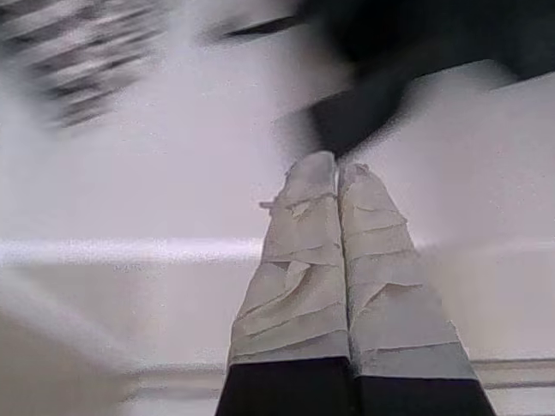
Question: The point at 93,338 is how far from the camera? Report lengths in m.
Answer: Roughly 0.540 m from the viewpoint.

Question: What is the direct line distance between the point at 214,170 and the point at 479,14? Report lengths in m.
Answer: My estimate is 0.182 m.

Question: Measure the point at 307,36 to the point at 441,4, straight line. Report lengths in m.
Answer: Approximately 0.099 m.

